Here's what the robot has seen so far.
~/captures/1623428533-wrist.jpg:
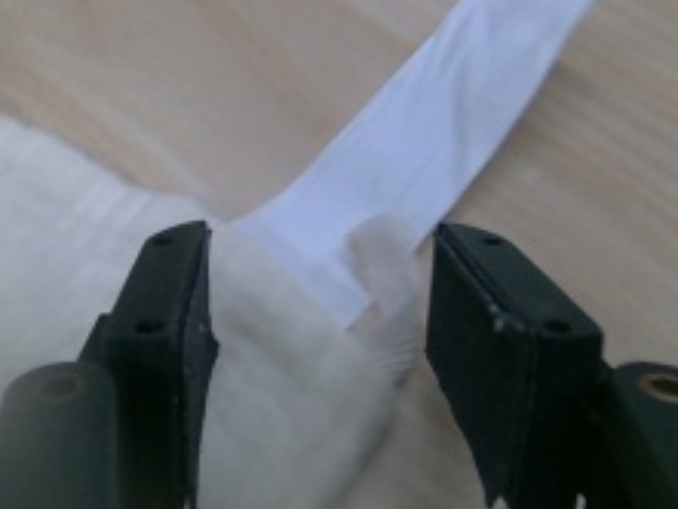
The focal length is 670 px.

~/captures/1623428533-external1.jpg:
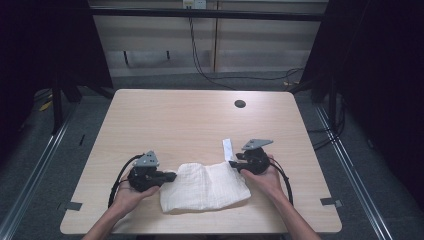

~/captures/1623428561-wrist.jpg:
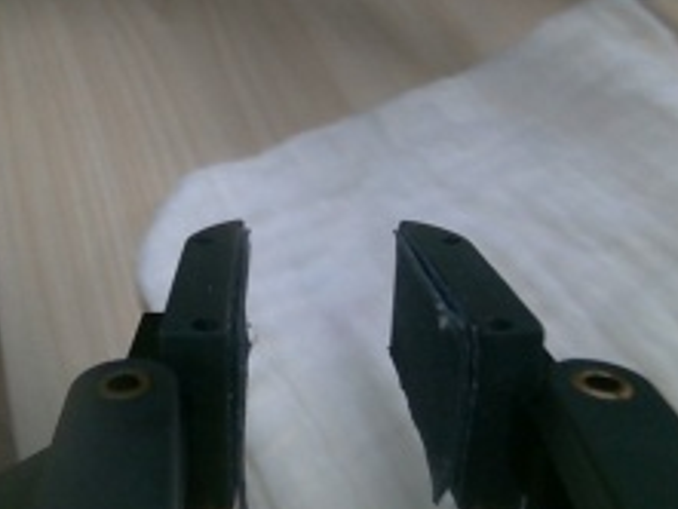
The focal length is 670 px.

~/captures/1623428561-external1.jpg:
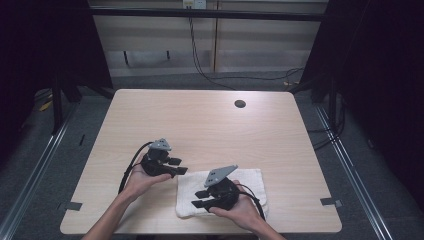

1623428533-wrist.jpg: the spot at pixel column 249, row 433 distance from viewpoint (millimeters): 112
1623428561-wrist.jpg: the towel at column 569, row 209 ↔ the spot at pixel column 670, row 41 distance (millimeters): 61
